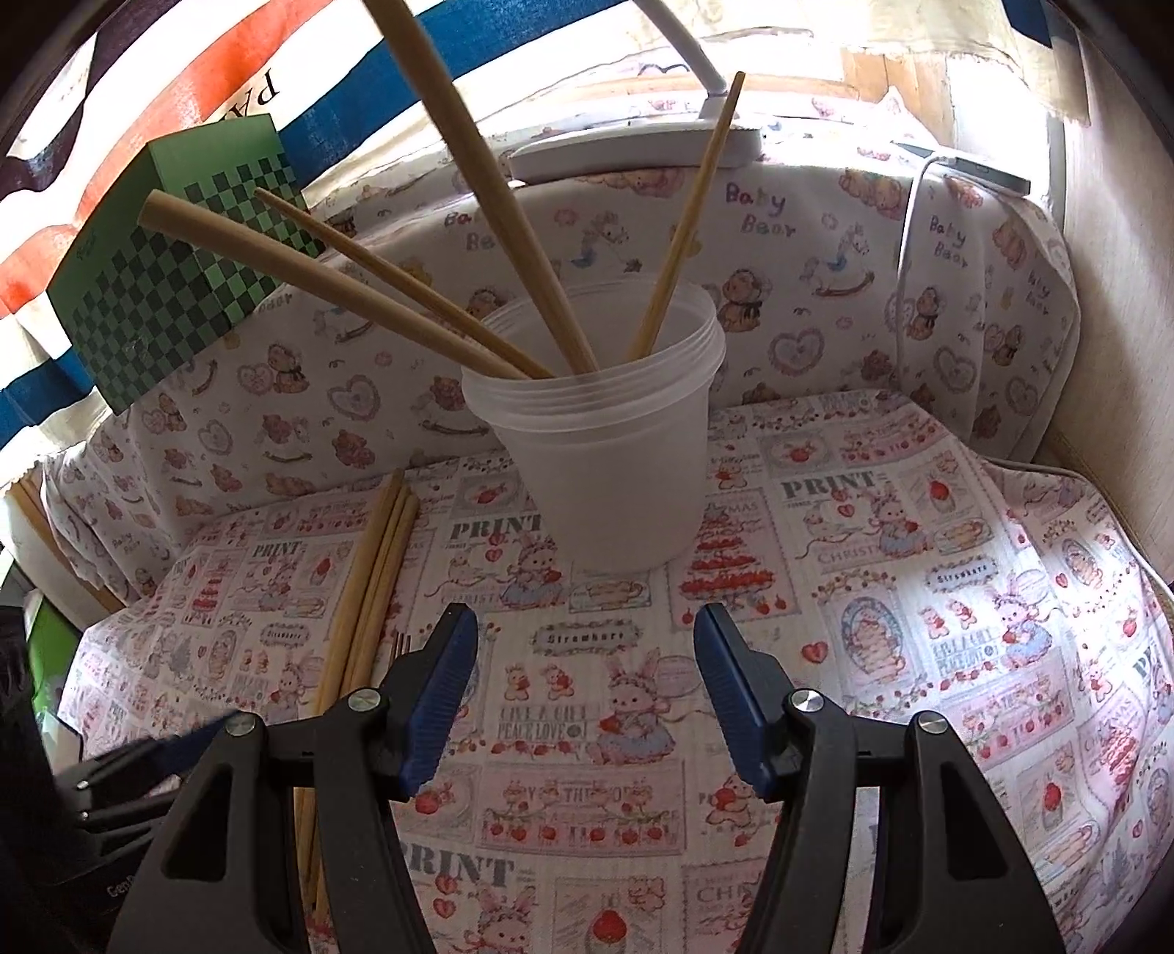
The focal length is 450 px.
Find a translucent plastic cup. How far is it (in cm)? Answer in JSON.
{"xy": [609, 448], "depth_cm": 13.7}
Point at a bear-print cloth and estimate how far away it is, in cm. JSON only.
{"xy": [307, 398], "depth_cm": 23.5}
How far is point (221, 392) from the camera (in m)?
0.22
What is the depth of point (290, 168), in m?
0.20
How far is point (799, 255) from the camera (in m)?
0.18
